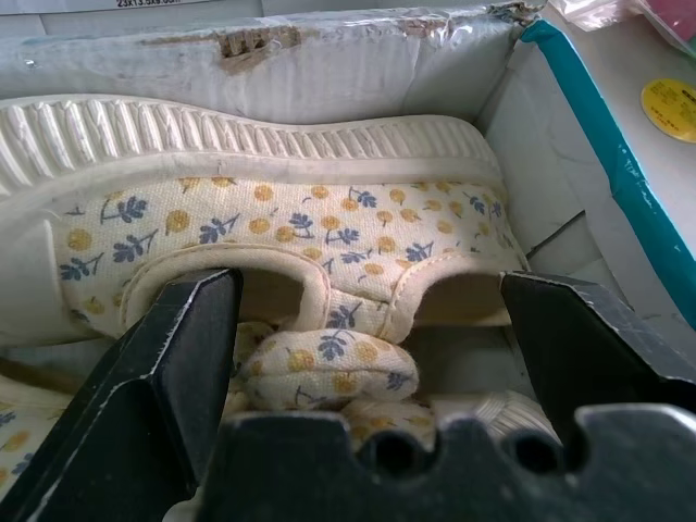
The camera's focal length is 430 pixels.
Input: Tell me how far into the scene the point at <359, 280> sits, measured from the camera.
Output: The camera's distance to the point at <359, 280> comes out to 4 in.
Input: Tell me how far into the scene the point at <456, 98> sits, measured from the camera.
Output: The camera's distance to the point at <456, 98> comes out to 6 in.
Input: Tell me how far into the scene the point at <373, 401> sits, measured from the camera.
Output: The camera's distance to the point at <373, 401> comes out to 4 in.
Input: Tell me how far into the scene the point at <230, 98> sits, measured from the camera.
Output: The camera's distance to the point at <230, 98> comes out to 5 in.
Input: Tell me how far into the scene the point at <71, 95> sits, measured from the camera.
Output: The camera's distance to the point at <71, 95> comes out to 4 in.
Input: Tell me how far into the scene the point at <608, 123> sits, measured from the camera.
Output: The camera's distance to the point at <608, 123> comes out to 4 in.
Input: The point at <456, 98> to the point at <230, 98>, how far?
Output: The distance from the point at <456, 98> to the point at <230, 98> is 3 in.
